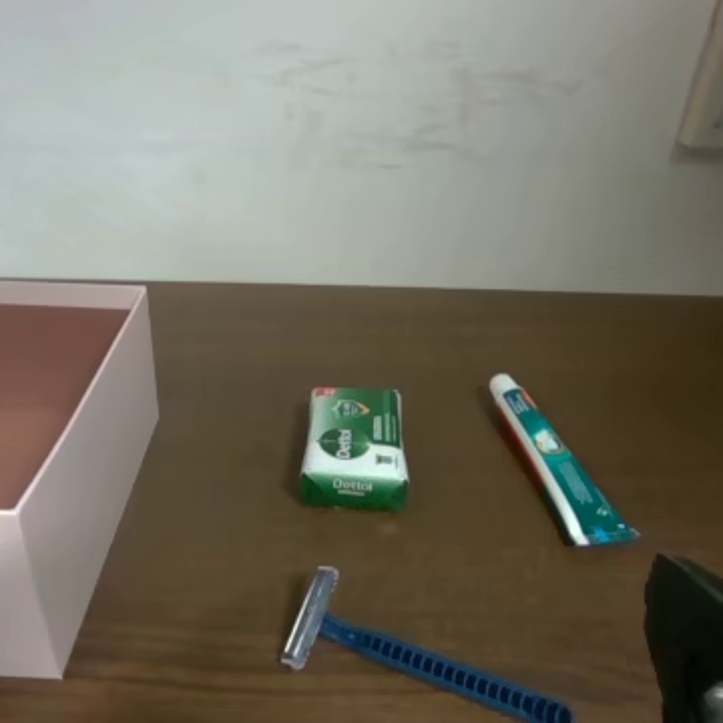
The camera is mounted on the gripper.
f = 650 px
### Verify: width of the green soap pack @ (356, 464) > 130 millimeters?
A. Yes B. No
B. No

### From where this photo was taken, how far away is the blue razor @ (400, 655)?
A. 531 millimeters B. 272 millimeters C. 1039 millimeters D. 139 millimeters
B. 272 millimeters

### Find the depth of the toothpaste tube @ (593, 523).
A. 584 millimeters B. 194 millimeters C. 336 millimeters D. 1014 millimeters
C. 336 millimeters

